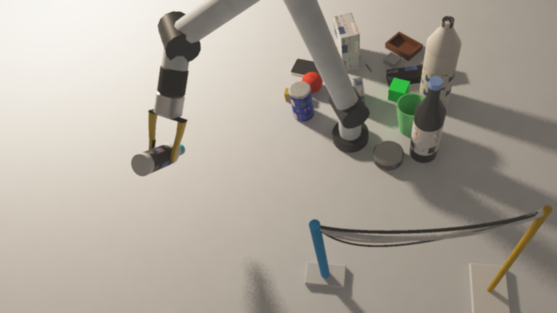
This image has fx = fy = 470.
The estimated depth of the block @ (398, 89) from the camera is 141 cm.
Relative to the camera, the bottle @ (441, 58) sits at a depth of 123 cm.
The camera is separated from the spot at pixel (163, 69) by 107 cm.
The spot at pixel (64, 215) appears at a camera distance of 141 cm.
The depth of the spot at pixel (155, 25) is 183 cm.
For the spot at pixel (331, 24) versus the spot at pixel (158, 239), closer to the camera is the spot at pixel (158, 239).
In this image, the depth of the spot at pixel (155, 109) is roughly 110 cm.
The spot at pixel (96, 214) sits 139 cm from the camera.
